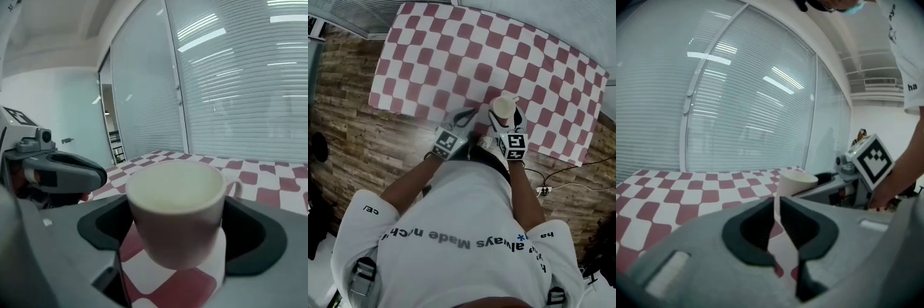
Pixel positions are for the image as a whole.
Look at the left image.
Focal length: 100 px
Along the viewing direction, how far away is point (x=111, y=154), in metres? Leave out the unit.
2.453
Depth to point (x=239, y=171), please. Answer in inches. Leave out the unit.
12.0
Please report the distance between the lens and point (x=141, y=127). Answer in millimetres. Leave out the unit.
1022
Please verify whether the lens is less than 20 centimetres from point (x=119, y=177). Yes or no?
no
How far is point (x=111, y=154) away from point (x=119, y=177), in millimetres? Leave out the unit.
2119
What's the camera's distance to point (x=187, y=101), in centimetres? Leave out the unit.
55.1
